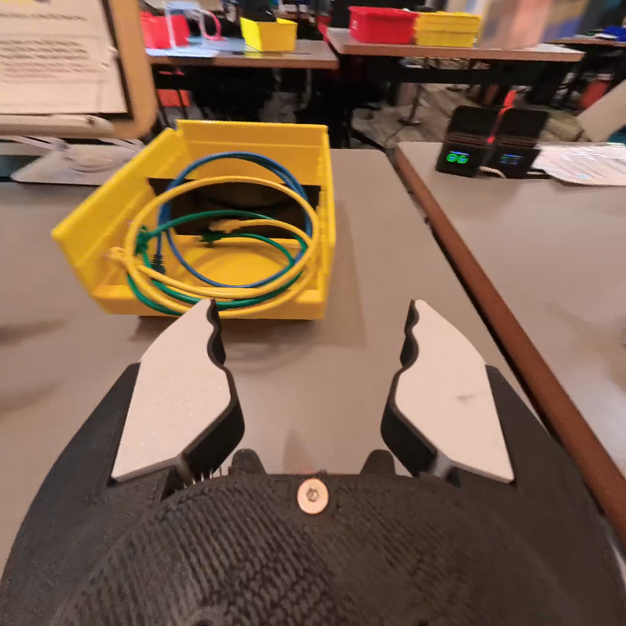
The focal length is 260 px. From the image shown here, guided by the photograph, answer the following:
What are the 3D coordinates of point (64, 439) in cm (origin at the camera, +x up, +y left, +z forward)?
(-9.6, 18.9, 19.9)

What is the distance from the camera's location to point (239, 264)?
0.330 m

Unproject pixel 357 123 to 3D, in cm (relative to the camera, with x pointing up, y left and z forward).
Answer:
(209.2, -49.0, 289.3)

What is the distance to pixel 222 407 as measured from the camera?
71 mm

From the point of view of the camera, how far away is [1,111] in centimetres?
33.9

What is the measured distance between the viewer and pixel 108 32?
33.0 cm

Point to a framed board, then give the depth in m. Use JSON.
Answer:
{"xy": [67, 61], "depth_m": 0.334}

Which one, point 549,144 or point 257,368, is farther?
point 549,144

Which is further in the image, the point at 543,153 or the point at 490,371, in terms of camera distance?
the point at 543,153

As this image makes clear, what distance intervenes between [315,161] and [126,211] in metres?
0.269

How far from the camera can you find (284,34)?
134.6 cm

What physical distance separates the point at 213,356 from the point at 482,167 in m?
0.584

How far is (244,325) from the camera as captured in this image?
273 millimetres

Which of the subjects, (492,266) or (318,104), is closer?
(492,266)

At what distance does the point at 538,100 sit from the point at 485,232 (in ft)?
16.609

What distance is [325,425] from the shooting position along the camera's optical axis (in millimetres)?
212

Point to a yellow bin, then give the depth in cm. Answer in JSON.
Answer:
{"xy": [254, 130], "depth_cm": 37.6}

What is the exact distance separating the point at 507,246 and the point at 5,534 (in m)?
0.541

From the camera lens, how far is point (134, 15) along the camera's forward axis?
32.8cm
